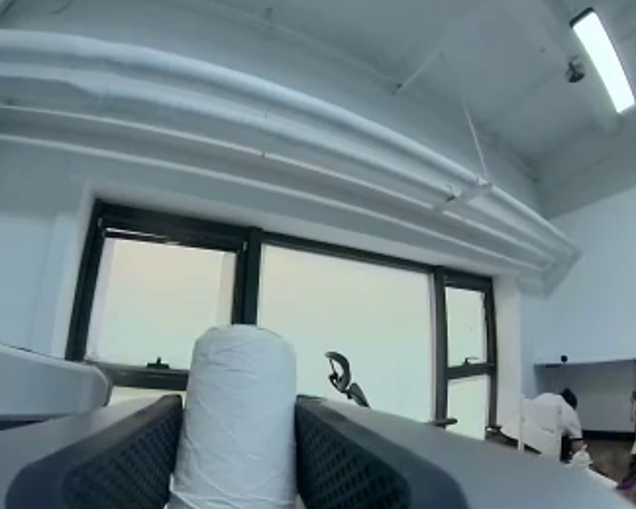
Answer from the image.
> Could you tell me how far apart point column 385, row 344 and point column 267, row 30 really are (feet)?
Point column 385, row 344 and point column 267, row 30 are 7.8 feet apart.
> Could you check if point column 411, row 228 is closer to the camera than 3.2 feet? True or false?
False.
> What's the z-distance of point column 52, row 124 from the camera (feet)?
Point column 52, row 124 has a depth from the camera of 3.0 feet.
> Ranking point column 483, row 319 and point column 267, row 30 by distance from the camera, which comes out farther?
Ranking point column 483, row 319 and point column 267, row 30 by depth, the farther comes out as point column 483, row 319.
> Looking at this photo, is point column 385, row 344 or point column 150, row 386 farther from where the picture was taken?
Of the pair point column 385, row 344 and point column 150, row 386, the one farther out is point column 385, row 344.
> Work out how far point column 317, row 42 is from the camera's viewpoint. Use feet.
The distance between the lens and point column 317, row 42 is 6.3 feet.
